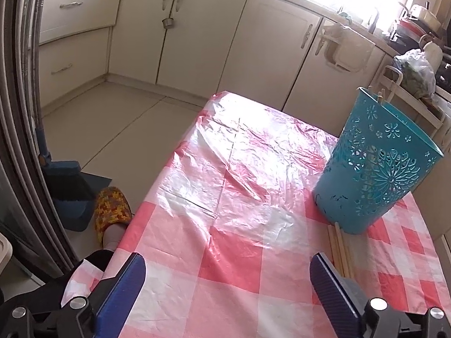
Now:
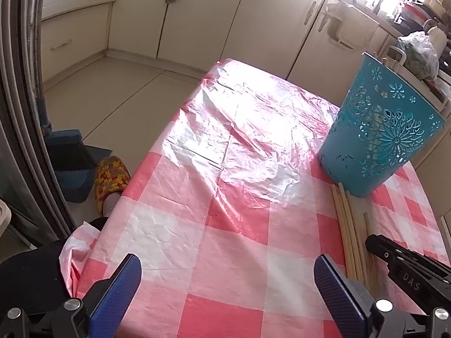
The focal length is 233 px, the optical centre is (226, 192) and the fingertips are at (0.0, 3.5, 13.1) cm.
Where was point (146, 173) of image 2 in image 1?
[141, 224]
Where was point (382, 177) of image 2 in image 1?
[377, 214]
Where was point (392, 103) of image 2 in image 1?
[387, 142]
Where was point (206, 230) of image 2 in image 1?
[199, 281]
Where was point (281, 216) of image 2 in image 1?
[273, 263]
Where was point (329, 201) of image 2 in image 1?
[323, 242]
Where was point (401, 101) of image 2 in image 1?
[396, 140]
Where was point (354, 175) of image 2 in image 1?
[348, 215]
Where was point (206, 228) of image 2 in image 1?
[199, 280]
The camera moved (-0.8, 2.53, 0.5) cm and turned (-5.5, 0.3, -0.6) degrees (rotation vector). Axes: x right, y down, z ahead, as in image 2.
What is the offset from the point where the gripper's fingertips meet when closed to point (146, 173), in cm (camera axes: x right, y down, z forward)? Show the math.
Same point in image 1: (141, 224)
Lens distortion: too large to triangulate
Depth ≈ 19.1 cm
Right of the camera ≈ -6.8 cm
Down from the camera ≈ -1.7 cm
Offset = (right, down, depth) - fingertips = (-6.8, -1.7, 19.1) - (0.0, 3.5, 13.1) = (-6.8, -5.2, 6.0) cm
Would the fingertips close on that exact spot? no
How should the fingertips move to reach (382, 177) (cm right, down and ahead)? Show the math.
Same point in image 1: (377, 214)
Lens distortion: too large to triangulate
Depth ≈ 24.3 cm
Right of the camera ≈ 19.4 cm
Down from the camera ≈ -1.9 cm
Offset = (right, down, depth) - fingertips = (19.4, -1.9, 24.3) - (0.0, 3.5, 13.1) = (19.4, -5.4, 11.2) cm
Would the fingertips close on that exact spot? no
